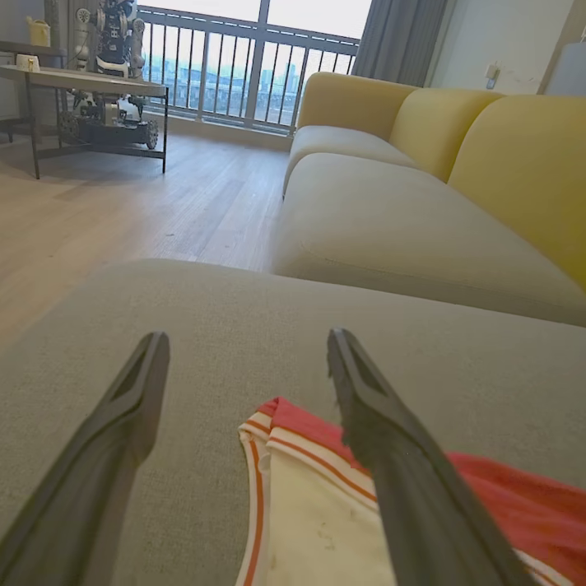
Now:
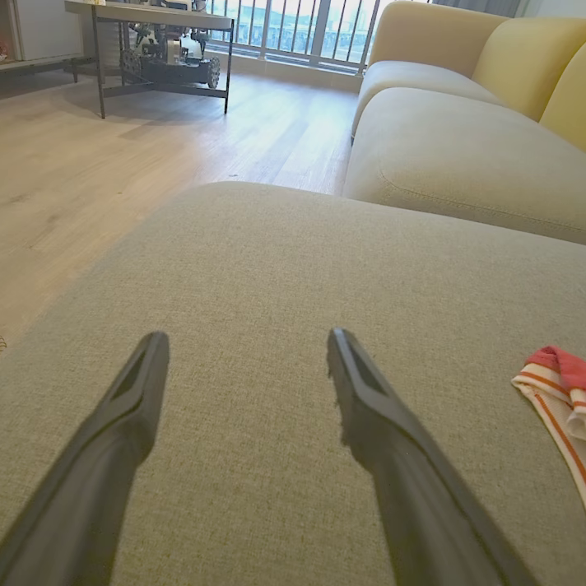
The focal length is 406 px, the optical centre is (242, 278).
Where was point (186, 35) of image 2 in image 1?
[124, 99]
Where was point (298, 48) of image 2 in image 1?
[233, 111]
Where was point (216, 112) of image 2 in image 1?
[154, 171]
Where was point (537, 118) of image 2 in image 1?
[445, 179]
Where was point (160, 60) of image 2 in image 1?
[98, 122]
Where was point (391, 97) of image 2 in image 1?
[314, 163]
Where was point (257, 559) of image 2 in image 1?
out of view
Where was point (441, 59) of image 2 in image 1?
[362, 124]
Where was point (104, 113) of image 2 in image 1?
[38, 174]
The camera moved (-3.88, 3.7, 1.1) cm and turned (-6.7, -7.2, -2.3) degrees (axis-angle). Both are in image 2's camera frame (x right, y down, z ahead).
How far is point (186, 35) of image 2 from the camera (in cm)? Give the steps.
Same point in image 1: (124, 99)
Lens distortion: small
Without the rotation = (124, 99) rotated by (6.7, 7.2, 2.3) degrees = (181, 41)
Parallax in y = 41 - 35 = 6 px, too small to triangulate
Depth ≈ 257.9 cm
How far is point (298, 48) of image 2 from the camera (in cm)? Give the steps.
Same point in image 1: (233, 111)
Lens distortion: small
Without the rotation = (233, 111) rotated by (6.7, 7.2, 2.3) degrees = (293, 52)
Parallax in x = 293 - 298 = -5 px, too small to triangulate
Depth ≈ 328.1 cm
